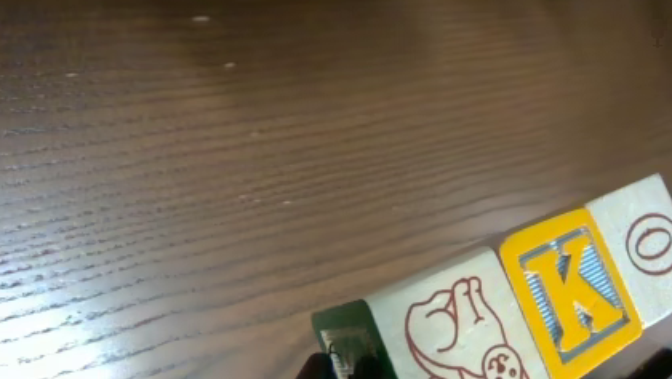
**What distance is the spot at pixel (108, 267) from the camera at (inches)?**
approx. 6.7 inches

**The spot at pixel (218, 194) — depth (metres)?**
approx. 0.188 metres

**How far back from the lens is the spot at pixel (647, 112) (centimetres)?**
approx. 36.0 centimetres

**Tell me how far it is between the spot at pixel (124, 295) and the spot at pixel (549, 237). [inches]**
approx. 5.5 inches

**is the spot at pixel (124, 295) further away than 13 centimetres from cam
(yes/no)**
yes

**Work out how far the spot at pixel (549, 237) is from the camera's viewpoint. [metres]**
approx. 0.102 metres

